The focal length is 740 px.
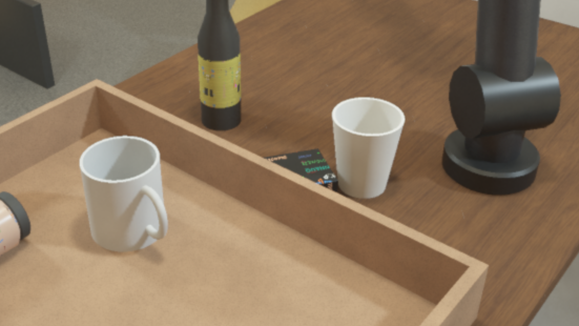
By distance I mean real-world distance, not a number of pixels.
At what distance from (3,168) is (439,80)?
0.689 meters

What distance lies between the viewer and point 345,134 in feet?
2.960

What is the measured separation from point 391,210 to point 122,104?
0.392 metres

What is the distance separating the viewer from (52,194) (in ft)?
3.101

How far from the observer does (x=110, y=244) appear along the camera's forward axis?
0.857 m

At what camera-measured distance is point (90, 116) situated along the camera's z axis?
3.437ft

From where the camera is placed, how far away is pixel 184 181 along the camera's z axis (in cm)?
97.5

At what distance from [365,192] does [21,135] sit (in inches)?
18.02

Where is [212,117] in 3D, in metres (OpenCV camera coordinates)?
(-0.112, -0.067, 1.068)

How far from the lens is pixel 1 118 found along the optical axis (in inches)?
101.00

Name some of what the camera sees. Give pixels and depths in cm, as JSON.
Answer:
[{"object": "cup", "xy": [364, 150], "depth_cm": 90.5}, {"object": "mug", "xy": [124, 201], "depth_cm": 81.9}, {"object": "bottle", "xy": [219, 58], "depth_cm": 101.0}]

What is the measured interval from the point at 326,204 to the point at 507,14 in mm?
308

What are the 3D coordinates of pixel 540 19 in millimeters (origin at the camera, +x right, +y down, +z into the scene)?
(469, -269, 1412)

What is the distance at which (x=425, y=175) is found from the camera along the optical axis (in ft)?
3.297

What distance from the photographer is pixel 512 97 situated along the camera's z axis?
0.906m
